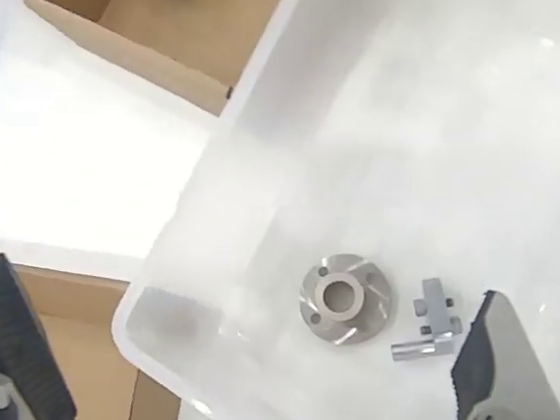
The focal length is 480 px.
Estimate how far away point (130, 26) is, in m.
0.39
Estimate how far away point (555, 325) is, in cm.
25.2
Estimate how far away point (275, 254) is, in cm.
31.6
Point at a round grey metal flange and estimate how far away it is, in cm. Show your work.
Position in the image: (346, 297)
Opposite edges: (300, 299), (391, 299)
Size in the image = 391 - 300 = 91 px
True size: about 5.4 cm
Depth = focal length * true size / size in the image = 480 * 5.4 / 91 = 28.5 cm
